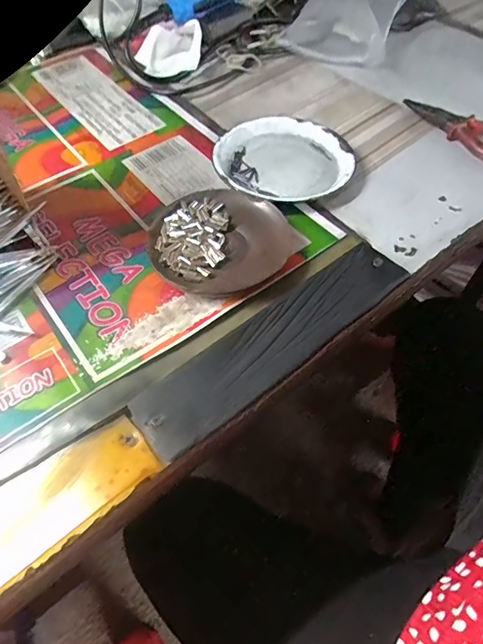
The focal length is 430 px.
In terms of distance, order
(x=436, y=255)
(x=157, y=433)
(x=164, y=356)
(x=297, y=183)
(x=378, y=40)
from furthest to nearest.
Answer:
(x=378, y=40) > (x=297, y=183) > (x=436, y=255) > (x=164, y=356) > (x=157, y=433)

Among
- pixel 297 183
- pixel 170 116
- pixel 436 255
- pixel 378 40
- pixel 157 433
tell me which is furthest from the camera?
pixel 378 40

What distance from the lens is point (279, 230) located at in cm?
36.5

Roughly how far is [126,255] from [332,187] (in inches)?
7.74

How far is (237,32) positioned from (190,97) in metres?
0.150

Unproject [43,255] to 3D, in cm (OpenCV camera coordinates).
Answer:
(-16.3, -5.4, 35.0)

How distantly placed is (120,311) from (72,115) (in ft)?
0.964

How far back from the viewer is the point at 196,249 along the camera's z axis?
0.345 meters

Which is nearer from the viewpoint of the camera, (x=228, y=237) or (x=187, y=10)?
(x=228, y=237)

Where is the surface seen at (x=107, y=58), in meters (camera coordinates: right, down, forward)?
(-0.173, -0.341, 0.553)

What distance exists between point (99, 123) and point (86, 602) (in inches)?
31.29

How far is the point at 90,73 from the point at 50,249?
0.310 meters

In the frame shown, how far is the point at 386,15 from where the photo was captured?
596 mm

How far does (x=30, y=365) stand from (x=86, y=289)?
0.242 ft

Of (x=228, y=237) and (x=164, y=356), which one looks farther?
(x=228, y=237)

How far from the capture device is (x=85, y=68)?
1.779 ft

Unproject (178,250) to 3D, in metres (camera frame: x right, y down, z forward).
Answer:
(-0.050, -0.057, 0.342)

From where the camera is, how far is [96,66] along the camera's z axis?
546 millimetres

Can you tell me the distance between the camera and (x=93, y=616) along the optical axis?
2.508ft

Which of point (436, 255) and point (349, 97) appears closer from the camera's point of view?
point (436, 255)

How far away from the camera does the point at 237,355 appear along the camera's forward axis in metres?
0.298

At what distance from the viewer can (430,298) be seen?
0.602 metres

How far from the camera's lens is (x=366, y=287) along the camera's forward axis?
331mm
